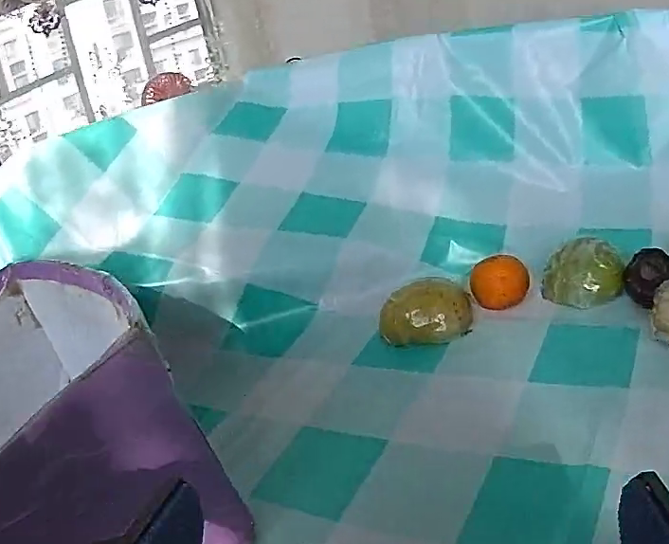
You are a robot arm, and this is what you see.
Comparing how far the point at (154,108) and the point at (472,436) are from the camera, the farther is the point at (154,108).
Comparing how far the point at (159,270) and the point at (252,453) are from the camera, the farther is the point at (159,270).
Comparing how far the point at (327,40) and the point at (95,176) are from the camera, the farther is the point at (327,40).
From the viewpoint of this photo, the point at (487,412) is 28.9 cm away.
